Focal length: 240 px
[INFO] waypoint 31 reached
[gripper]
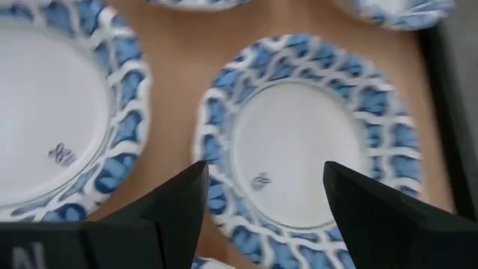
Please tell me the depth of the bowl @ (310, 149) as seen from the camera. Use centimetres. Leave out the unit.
22.7
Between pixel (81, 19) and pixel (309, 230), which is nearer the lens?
pixel (81, 19)
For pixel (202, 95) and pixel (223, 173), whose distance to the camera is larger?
pixel (202, 95)
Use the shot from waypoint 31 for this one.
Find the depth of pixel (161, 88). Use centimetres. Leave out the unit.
20.2
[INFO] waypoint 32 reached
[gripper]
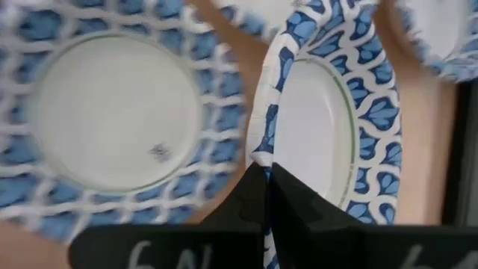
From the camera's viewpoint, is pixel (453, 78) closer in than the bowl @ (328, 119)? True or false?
False.
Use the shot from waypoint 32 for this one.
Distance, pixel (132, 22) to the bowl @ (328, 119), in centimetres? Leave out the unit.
16.0
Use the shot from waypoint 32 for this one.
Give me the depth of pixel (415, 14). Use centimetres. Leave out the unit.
29.9
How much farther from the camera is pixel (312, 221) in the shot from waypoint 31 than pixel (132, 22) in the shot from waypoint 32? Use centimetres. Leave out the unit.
4.1
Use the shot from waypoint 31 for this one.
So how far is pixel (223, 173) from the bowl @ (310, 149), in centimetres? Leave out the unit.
9.7
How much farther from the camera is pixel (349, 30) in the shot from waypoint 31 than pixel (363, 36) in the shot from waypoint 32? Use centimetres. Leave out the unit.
12.1
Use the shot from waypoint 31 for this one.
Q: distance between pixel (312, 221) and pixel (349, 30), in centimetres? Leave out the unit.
21.2
